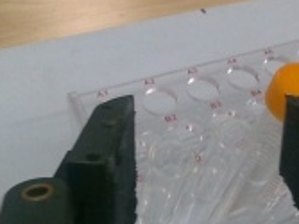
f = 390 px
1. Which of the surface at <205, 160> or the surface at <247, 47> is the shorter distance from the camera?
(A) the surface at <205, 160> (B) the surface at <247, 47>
A
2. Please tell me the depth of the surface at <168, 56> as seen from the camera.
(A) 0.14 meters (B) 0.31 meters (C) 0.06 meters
B
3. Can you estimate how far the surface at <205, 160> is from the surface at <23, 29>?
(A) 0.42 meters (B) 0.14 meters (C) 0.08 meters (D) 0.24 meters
D
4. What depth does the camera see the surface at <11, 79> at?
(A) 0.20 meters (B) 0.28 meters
B
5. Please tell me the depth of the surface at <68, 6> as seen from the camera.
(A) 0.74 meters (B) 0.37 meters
B
